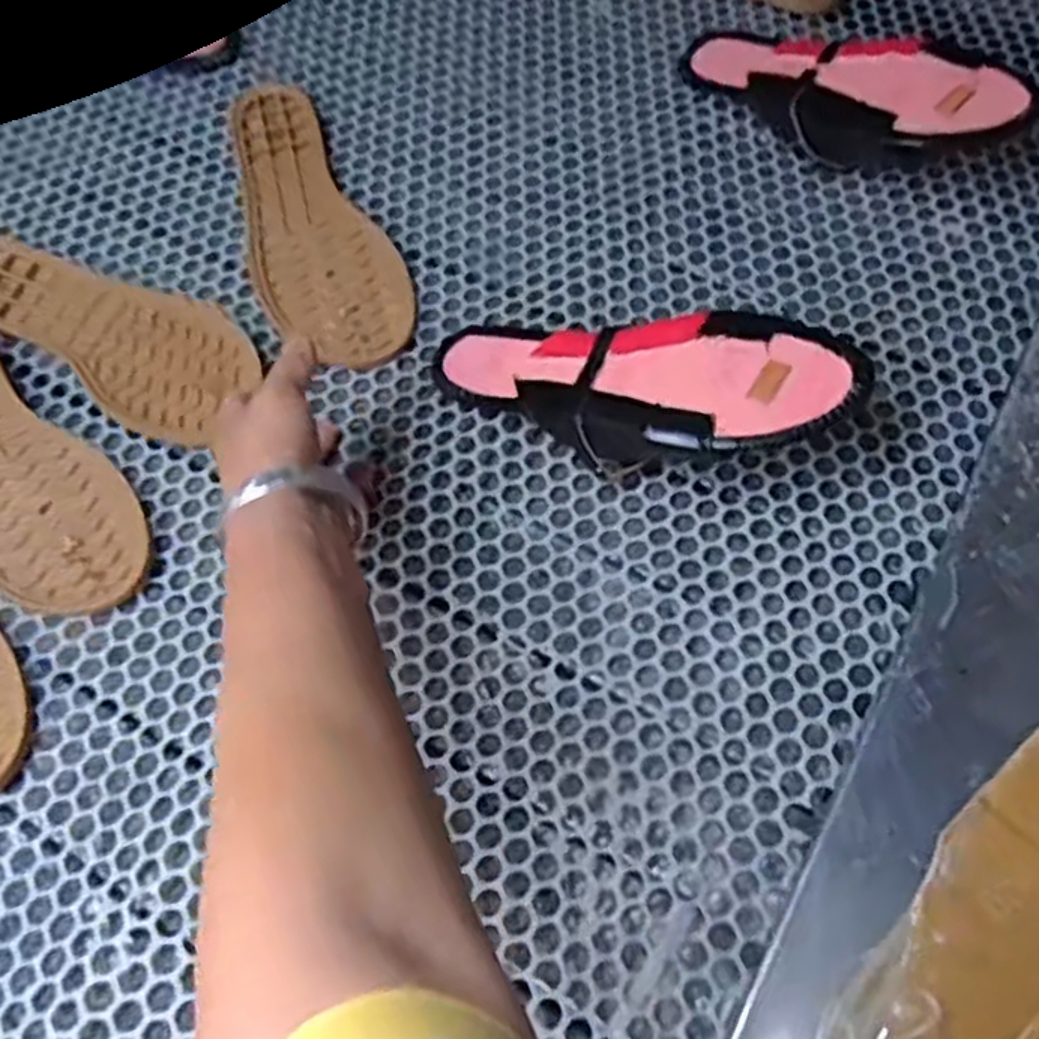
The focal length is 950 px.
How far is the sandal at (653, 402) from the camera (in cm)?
51.6
